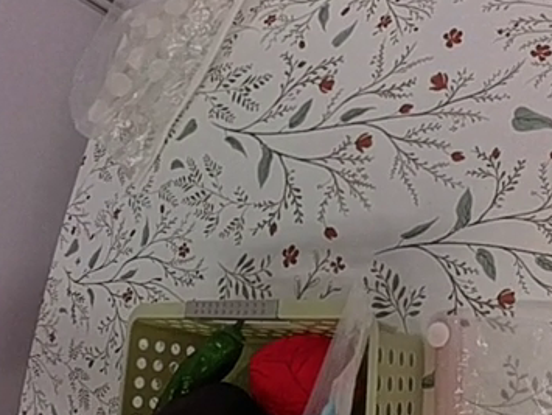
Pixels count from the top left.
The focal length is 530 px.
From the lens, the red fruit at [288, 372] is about 0.30 m away.
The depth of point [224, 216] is 0.48 m.
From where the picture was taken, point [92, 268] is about 0.59 m away.
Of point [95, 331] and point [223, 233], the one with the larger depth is point [95, 331].
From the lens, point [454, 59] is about 0.37 m away.
